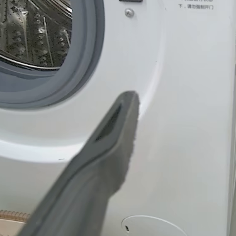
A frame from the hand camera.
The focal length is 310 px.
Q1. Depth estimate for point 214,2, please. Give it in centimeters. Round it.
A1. 23 centimeters

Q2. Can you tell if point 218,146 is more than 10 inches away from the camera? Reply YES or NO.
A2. YES

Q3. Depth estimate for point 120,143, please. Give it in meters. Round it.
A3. 0.09 meters

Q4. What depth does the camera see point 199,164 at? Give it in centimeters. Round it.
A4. 37 centimeters

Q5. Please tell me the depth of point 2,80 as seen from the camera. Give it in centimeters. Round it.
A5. 49 centimeters

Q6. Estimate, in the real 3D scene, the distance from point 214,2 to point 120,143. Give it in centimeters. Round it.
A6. 19 centimeters

